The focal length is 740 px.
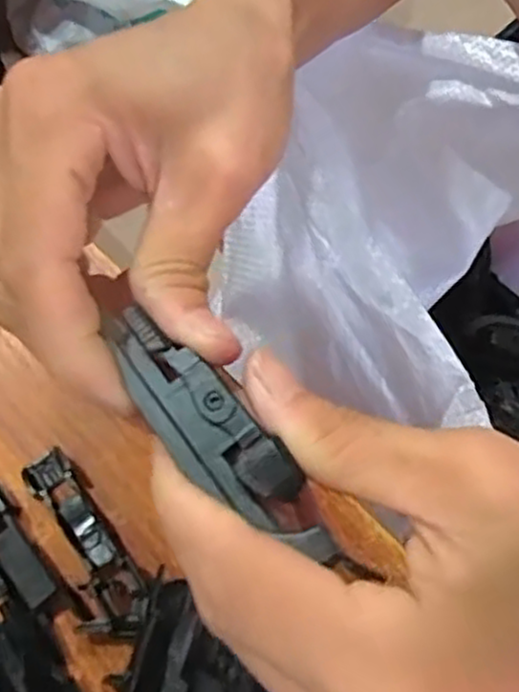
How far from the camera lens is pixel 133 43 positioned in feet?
0.550

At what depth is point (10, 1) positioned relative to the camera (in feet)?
3.042

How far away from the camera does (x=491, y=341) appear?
1.319 feet

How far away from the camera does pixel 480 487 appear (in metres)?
0.144

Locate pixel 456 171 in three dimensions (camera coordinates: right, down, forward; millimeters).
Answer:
(99, -88, 359)

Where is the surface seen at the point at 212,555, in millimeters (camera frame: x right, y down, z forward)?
(-9, 38, 146)

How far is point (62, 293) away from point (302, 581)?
7.4 centimetres

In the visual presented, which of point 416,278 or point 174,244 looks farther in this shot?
point 416,278

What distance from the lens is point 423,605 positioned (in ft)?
0.436

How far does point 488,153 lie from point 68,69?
0.256 meters

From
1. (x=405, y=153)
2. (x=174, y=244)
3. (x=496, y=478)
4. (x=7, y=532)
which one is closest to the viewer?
(x=496, y=478)

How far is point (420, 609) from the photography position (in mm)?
132

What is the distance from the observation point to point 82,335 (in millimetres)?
159

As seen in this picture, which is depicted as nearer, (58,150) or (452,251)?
(58,150)

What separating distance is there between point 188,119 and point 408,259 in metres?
0.235

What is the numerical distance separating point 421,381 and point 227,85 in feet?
0.499

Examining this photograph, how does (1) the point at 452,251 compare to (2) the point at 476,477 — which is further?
(1) the point at 452,251

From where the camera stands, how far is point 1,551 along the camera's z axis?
0.240 m

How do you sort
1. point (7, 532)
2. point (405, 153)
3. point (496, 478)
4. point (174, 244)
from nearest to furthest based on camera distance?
point (496, 478)
point (174, 244)
point (7, 532)
point (405, 153)

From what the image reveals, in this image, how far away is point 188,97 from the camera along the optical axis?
168mm

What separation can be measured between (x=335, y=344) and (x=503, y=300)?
0.183 m

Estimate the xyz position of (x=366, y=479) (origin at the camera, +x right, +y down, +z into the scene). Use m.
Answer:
(0.022, 0.026, 0.156)
